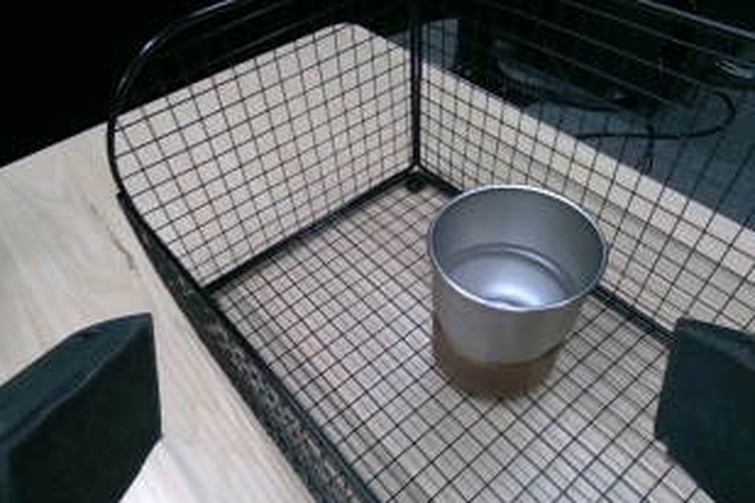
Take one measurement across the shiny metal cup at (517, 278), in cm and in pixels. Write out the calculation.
Actual span ≈ 8.6 cm
Endpoints: (517, 186), (517, 362)
Apparent span = 362 - 186 = 176 px
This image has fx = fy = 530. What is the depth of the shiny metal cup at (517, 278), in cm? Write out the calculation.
Depth = focal length × actual span / apparent span = 530 × 8.6 / 176 = 25.9 cm
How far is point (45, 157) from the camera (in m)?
0.474
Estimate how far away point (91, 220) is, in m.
0.414
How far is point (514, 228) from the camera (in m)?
0.279
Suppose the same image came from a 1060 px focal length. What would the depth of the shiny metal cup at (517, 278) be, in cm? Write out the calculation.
Depth = focal length × actual span / apparent span = 1060 × 8.6 / 176 = 51.8 cm
